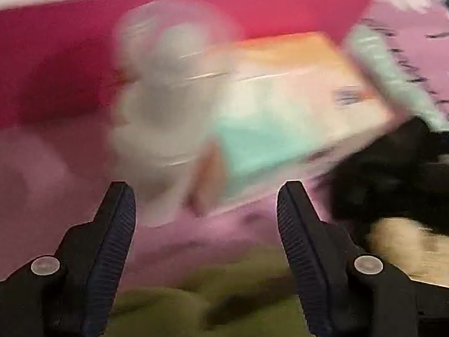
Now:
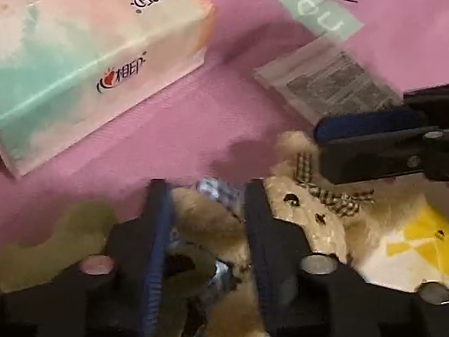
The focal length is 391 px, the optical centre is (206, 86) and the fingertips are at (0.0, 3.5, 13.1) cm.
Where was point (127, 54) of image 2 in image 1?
[332, 141]
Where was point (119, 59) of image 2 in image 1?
[326, 144]
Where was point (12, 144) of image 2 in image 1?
[231, 192]
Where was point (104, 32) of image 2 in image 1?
[321, 119]
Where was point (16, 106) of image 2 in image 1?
[247, 162]
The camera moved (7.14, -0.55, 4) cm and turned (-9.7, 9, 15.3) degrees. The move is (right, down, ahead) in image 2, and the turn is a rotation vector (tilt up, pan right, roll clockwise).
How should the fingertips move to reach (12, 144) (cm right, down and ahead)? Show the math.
In image 1: (231, 192)
Lens distortion: too large to triangulate
Depth by eye ~ 14.6 cm
Right of the camera ~ -8.0 cm
Down from the camera ~ 2.4 cm
From the fingertips = (right, down, depth) - fingertips = (-8.0, 2.4, 14.6) - (0.0, 3.5, 13.1) = (-8.0, -1.1, 1.5) cm
Between the fingers? no
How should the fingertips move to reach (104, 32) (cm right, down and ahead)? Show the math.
In image 1: (321, 119)
Lens distortion: small
Without the rotation = (321, 119) rotated by (9.7, -9, -15.3) degrees = (254, 31)
Parallax in x = 254 - 104 = 150 px
Pixels from centre = 254 - 206 = 48 px
Depth = (focal length * move right - pixels from centre * move ahead) / parallax = (391 * 7.14 - 48 * 4) / 150 = (2791.74 - 192) / 150 = 2599.74 / 150 = 17.3 cm
Right of the camera ~ -4.7 cm
Down from the camera ~ -2.5 cm
From the fingertips = (right, down, depth) - fingertips = (-4.7, -2.5, 17.3) - (0.0, 3.5, 13.1) = (-4.7, -6.0, 4.2) cm
Between the fingers? no
